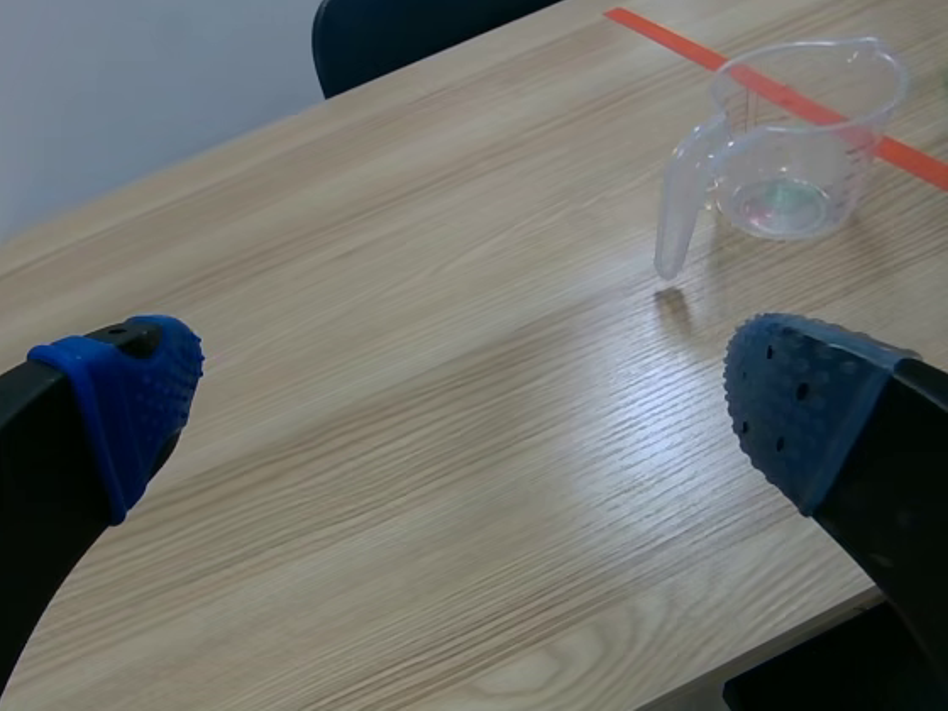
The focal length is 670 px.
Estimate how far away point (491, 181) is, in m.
0.519
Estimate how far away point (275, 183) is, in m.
0.599
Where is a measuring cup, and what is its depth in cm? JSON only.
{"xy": [784, 151], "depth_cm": 34.8}
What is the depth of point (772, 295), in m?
0.378
